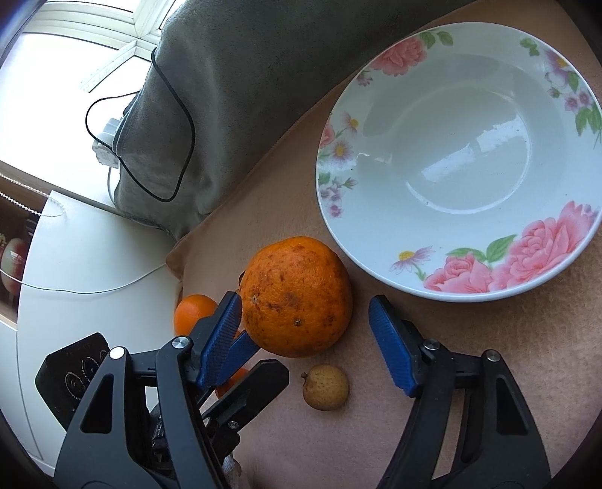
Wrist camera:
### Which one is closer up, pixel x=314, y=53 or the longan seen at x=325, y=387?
The longan seen at x=325, y=387

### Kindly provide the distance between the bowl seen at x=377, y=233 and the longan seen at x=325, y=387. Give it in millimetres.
About 87 millimetres

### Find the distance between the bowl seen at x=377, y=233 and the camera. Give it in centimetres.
About 11.2 centimetres

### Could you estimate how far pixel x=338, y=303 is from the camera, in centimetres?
About 11.6 centimetres

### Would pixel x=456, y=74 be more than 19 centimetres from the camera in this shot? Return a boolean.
False

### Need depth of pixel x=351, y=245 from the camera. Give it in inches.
About 4.4 inches

